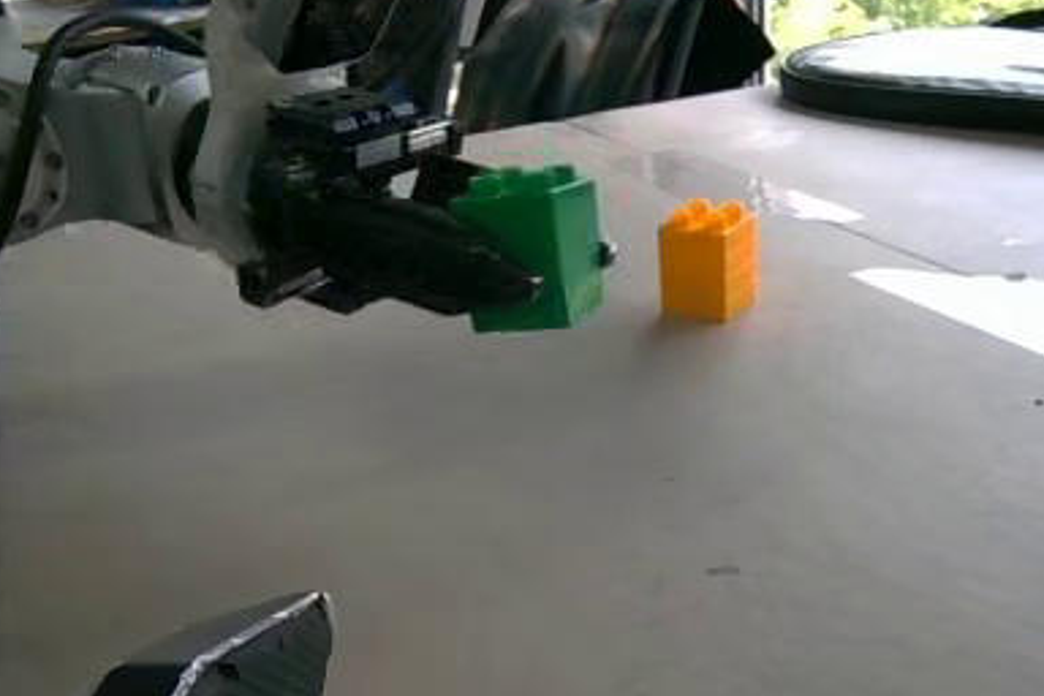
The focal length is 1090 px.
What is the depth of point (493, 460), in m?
0.347
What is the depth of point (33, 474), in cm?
35.7
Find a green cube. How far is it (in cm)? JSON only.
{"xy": [536, 210], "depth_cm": 32.4}
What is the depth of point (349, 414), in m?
0.382
